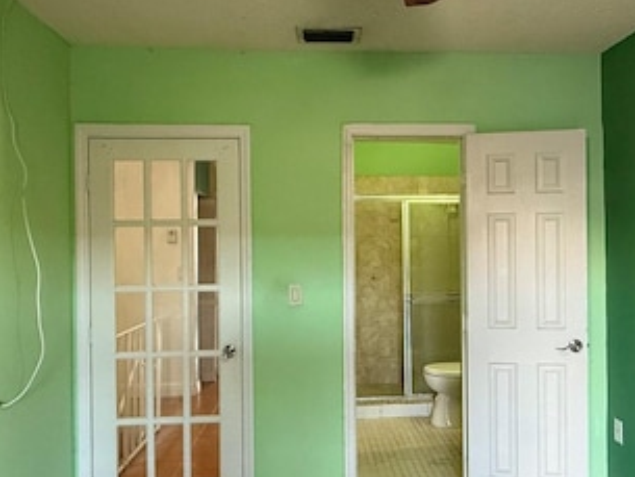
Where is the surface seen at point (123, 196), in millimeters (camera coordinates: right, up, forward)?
(-964, 209, 2960)

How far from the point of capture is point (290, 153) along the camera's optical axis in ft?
9.65

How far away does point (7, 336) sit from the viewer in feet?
7.62

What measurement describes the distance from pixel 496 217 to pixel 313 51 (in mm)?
1272

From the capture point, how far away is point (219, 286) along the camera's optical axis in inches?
115

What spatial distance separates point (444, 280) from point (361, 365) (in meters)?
1.04

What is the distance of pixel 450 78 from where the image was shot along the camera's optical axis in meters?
2.96

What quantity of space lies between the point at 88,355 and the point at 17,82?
4.30 feet

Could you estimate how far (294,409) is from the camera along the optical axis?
290cm

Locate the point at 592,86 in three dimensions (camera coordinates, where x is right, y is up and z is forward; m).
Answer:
(1.51, 0.83, 2.98)

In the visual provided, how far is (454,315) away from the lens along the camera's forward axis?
4.86 m

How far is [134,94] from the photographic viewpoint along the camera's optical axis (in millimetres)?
2963

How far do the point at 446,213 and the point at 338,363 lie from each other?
236 centimetres

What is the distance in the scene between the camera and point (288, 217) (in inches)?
116

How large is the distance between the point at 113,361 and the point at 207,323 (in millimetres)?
496

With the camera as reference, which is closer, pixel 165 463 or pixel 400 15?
pixel 400 15

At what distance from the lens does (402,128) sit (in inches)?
116

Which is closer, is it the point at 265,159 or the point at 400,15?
the point at 400,15

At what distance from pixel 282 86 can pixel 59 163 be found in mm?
1143

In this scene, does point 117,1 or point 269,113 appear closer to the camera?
point 117,1

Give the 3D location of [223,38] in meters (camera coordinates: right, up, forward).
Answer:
(-0.44, 0.97, 2.80)
